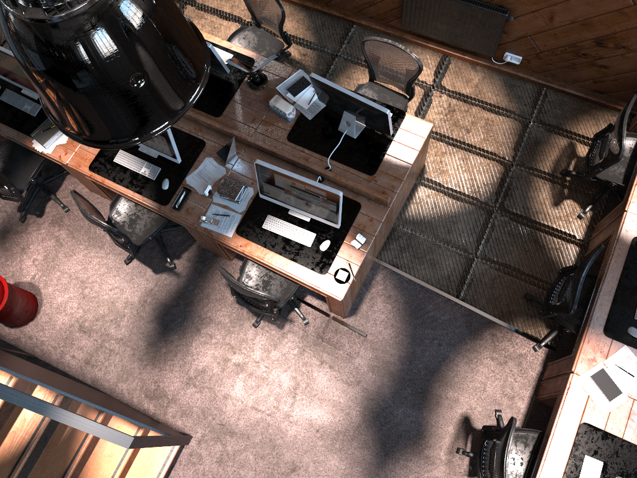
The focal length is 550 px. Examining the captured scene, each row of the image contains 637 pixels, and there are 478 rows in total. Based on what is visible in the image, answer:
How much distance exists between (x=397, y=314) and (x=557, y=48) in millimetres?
2910

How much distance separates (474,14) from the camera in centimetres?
512

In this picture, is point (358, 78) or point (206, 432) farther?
point (358, 78)

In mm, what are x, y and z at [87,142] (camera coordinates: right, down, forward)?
(-568, -236, 1357)

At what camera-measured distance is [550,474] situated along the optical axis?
3.77 m

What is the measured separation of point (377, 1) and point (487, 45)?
3.98ft

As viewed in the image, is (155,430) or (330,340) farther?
(330,340)

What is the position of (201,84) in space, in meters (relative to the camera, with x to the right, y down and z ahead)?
(-0.29, -0.39, 1.39)

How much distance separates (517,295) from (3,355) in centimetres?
430

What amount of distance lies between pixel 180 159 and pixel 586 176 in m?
3.49

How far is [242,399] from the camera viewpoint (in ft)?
15.8

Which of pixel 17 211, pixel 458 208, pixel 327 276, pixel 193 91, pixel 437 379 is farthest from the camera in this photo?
pixel 17 211

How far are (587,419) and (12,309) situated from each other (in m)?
4.75

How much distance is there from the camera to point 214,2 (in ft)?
20.7

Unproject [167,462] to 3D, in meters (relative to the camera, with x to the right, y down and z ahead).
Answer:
(-1.23, 1.82, 4.49)

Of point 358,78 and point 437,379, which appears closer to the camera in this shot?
point 437,379

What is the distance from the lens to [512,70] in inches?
221

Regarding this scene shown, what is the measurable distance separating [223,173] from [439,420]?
2775 millimetres

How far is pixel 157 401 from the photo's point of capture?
4.87 metres

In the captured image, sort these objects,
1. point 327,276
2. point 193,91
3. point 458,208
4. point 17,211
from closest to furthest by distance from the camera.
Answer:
point 193,91
point 327,276
point 458,208
point 17,211

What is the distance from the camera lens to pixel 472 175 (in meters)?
5.36

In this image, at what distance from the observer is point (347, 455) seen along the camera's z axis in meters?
4.59

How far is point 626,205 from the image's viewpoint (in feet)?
14.3
